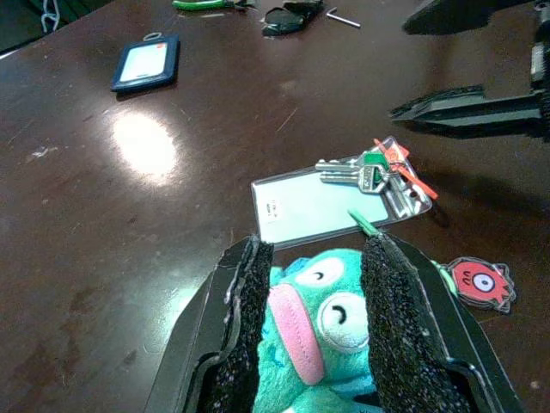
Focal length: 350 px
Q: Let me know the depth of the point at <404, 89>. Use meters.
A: 0.291
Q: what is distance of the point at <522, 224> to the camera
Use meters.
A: 0.193
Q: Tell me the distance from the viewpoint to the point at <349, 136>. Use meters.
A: 0.266
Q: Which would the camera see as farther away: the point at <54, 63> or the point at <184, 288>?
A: point at <54, 63>
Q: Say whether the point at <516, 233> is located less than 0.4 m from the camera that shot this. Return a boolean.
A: true
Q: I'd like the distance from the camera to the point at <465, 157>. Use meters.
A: 0.228
